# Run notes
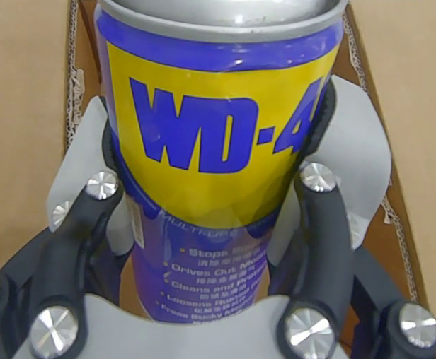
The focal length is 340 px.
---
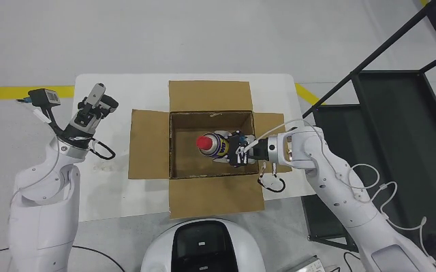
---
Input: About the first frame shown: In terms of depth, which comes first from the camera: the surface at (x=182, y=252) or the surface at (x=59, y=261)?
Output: The surface at (x=59, y=261).
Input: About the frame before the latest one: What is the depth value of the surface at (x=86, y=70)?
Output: 24.5 centimeters.
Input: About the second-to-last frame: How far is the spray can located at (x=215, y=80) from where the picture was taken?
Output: 6.9 centimeters.
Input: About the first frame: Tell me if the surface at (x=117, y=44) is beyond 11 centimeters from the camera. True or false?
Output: False.
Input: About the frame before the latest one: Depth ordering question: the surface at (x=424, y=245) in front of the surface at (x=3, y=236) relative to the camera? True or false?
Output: False.
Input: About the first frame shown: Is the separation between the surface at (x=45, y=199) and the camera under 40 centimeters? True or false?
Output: True.
